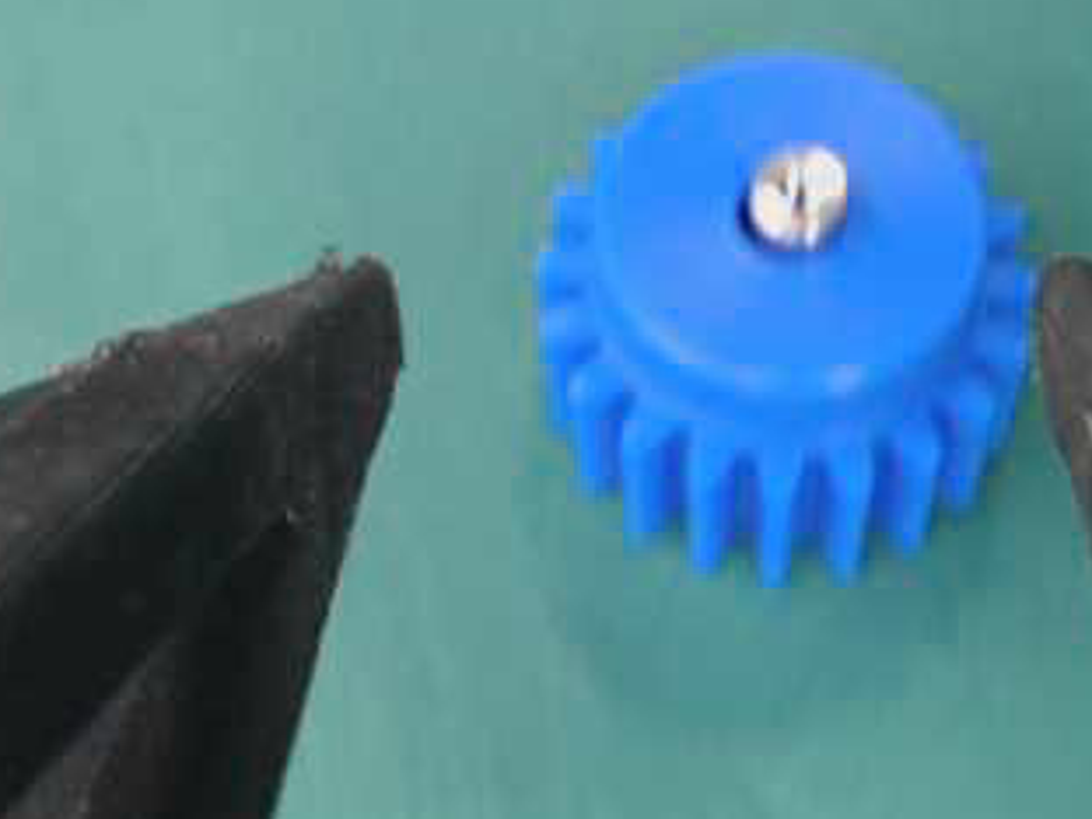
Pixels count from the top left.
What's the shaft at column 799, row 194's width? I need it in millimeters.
12 mm.

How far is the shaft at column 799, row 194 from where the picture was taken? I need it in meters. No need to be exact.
0.27 m.

